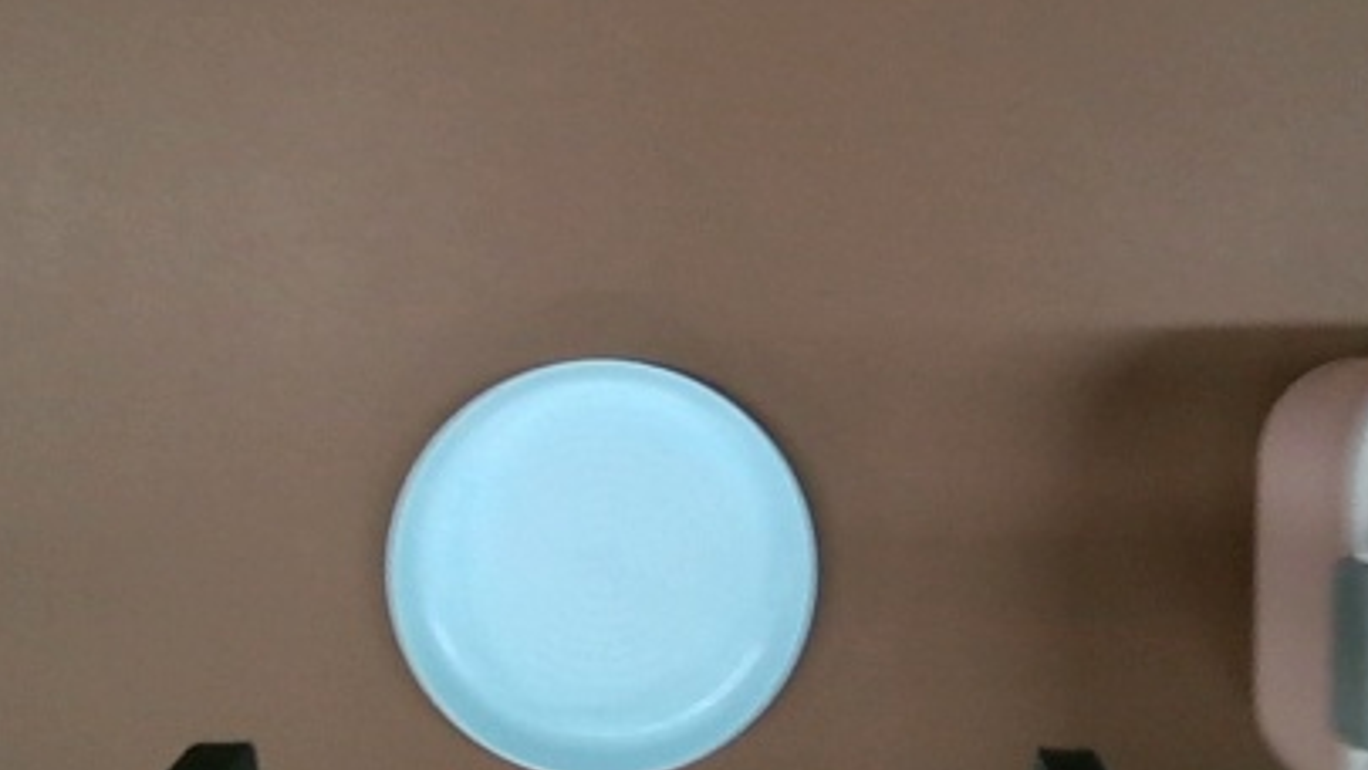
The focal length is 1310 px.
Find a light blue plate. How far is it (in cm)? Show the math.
Position in the image: (599, 552)
Edge pixels: (386, 570), (815, 570)
Apparent size = 815 - 386 = 429 px
True size ≈ 18.9 cm
Depth = focal length * true size / apparent size = 1310 * 18.9 / 429 = 57.7 cm
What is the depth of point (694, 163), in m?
0.592
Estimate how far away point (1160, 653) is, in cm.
60.1
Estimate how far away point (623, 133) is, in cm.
59.1
